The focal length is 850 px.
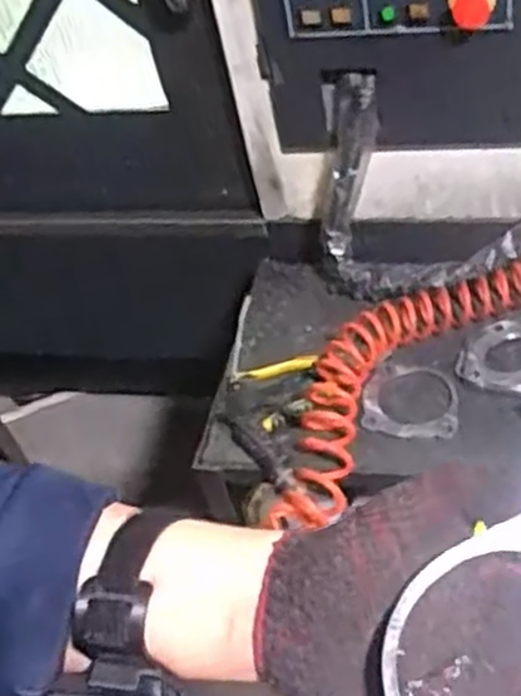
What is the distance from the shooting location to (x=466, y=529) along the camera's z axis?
0.324 meters

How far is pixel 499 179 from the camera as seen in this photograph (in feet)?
3.651

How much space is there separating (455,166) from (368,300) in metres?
0.211

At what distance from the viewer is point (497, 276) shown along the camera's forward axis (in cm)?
108.0

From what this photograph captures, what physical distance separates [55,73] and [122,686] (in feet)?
3.228

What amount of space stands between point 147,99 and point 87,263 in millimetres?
350

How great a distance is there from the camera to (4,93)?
1242 millimetres

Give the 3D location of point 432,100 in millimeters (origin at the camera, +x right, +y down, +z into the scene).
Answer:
(215, -303, 1046)

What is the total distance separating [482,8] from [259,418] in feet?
1.716

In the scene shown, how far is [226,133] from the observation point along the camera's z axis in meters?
1.197

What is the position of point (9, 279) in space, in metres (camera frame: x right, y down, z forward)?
(-0.401, -0.109, 1.480)

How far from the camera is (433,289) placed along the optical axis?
110.1 cm

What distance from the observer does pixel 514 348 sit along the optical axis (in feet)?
3.404

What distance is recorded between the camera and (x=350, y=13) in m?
0.971

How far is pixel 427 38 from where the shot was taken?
3.206 feet

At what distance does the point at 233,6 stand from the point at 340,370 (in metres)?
0.451

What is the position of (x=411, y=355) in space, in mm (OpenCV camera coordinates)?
(193, 10, 1059)

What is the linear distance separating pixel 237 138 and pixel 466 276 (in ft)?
1.201
